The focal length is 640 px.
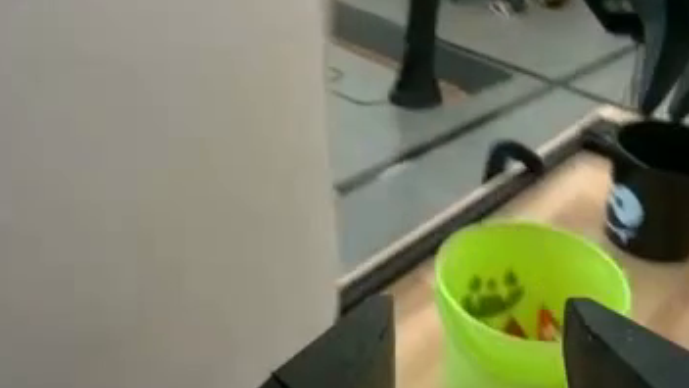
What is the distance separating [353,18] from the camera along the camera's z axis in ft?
12.629

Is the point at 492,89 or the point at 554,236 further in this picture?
the point at 492,89

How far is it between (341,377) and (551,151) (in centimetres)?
81.6

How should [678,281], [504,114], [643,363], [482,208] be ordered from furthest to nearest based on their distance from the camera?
1. [504,114]
2. [482,208]
3. [678,281]
4. [643,363]

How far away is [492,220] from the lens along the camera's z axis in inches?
28.65

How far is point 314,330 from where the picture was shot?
0.721 feet

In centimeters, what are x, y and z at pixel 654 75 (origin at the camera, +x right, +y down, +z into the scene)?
(18.5, -7.1, 35.9)

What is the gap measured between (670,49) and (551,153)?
1.570 ft

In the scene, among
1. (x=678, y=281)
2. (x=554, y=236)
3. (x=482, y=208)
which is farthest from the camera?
(x=482, y=208)

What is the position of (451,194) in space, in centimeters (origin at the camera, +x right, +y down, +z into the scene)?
(40.4, 0.4, 234.8)

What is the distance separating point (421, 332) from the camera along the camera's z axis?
0.574 m

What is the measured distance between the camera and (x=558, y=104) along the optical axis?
3085 mm

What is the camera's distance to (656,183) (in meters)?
0.604

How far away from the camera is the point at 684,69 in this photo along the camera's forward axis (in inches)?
14.47

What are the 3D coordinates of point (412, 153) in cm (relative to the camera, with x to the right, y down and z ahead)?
(28.6, -16.5, 261.5)

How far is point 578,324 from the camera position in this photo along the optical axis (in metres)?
0.094

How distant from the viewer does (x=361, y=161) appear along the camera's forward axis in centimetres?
253.8

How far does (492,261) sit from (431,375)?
0.110 metres

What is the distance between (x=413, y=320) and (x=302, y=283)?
395 millimetres

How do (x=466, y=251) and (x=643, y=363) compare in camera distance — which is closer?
(x=643, y=363)

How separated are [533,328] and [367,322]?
0.487 metres

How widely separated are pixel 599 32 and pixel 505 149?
370.5cm
